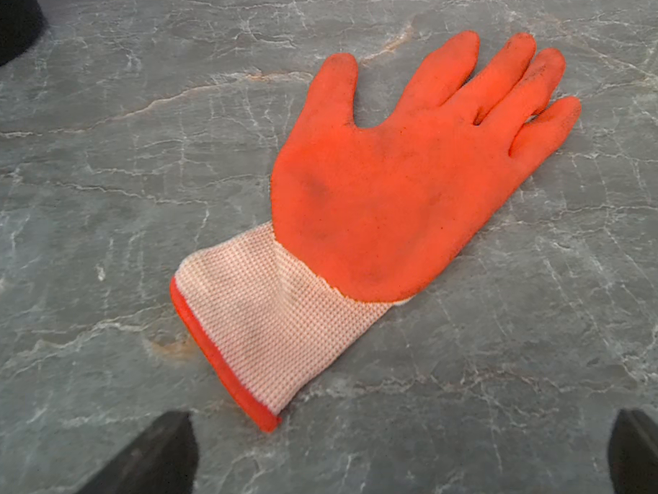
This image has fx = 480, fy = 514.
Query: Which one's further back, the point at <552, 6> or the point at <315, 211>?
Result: The point at <552, 6>
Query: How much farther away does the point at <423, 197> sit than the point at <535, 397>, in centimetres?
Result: 3.3 cm
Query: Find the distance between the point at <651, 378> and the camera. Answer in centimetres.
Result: 17.0 cm
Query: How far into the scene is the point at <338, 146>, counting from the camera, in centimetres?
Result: 22.6 cm
